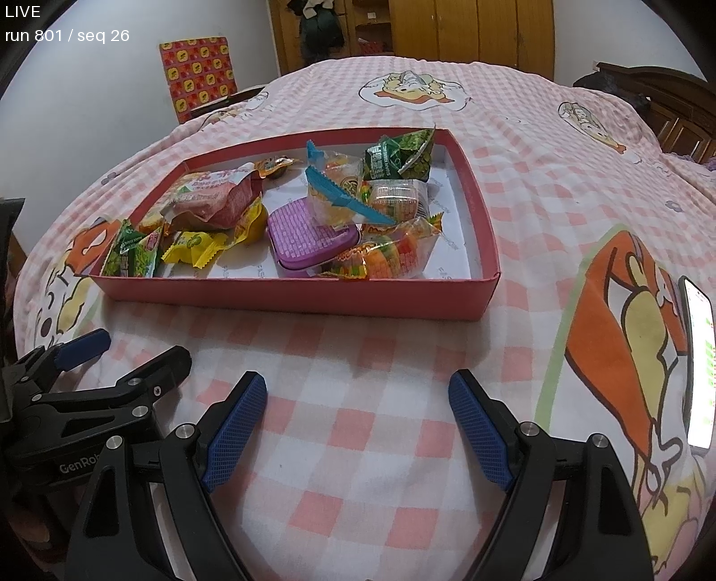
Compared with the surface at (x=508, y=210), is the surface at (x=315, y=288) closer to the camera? yes
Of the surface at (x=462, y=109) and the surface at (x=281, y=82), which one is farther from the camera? the surface at (x=281, y=82)
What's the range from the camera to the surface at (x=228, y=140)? 0.352 m
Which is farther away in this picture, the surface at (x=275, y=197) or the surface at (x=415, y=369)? the surface at (x=275, y=197)
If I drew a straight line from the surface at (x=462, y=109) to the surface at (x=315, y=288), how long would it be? 0.548 m
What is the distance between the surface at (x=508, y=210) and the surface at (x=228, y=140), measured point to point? 0.413 m
